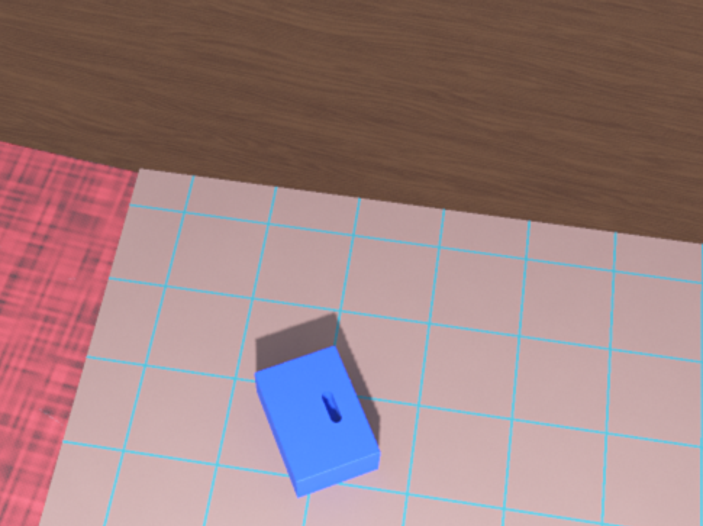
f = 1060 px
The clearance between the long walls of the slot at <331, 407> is 0.7 cm.
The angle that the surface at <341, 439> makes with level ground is 0 deg.
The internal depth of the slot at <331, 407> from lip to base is 1.2 cm.
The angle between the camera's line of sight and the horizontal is 60 deg.
